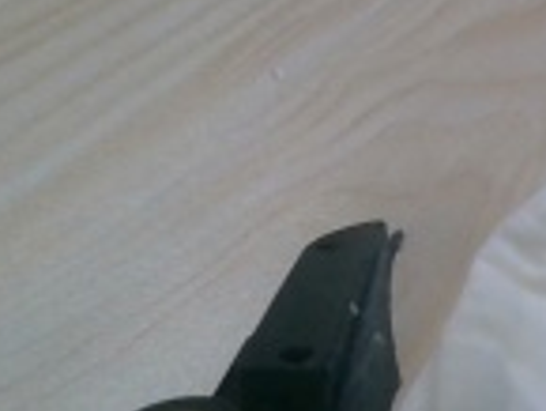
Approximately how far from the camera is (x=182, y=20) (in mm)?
178

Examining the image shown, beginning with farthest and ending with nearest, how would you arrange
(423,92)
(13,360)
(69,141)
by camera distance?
(423,92)
(69,141)
(13,360)

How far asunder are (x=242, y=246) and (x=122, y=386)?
0.032 metres

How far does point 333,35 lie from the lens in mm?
184

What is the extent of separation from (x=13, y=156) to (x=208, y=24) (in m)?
0.049

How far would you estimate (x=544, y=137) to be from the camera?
0.591 ft

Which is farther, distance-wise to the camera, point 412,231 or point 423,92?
point 423,92

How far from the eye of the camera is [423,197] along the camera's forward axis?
165 millimetres

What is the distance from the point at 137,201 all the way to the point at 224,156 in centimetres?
1.9

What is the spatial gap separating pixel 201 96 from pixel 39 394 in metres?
0.064

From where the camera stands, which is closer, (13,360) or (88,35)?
(13,360)

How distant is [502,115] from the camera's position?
0.594 feet

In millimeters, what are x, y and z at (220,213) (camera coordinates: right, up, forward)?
(-9, -1, 155)

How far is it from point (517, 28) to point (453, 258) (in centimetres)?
7.2

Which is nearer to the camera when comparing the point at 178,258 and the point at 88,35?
the point at 178,258

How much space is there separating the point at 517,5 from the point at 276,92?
0.239ft

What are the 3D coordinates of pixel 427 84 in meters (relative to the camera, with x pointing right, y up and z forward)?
(0.035, 0.027, 0.182)

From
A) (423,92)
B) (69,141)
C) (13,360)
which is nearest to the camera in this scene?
(13,360)

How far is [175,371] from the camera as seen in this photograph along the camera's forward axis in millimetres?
138

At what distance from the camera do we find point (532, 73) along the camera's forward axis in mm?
191

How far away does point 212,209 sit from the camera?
155mm

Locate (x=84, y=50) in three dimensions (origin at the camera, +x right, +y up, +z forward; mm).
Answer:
(-34, 29, 169)

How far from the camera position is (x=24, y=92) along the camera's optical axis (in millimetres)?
162
